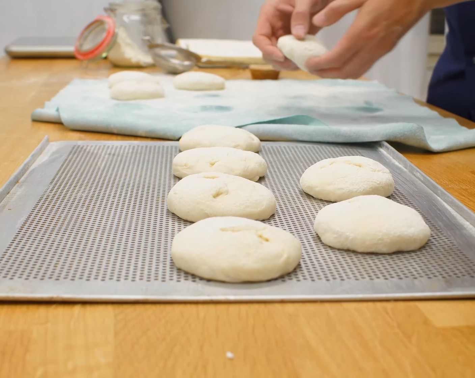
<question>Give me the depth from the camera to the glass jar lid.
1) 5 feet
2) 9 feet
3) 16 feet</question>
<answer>1)</answer>
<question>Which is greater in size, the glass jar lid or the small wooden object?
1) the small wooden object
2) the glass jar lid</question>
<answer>2)</answer>
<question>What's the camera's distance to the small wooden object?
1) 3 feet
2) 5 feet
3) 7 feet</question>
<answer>2)</answer>
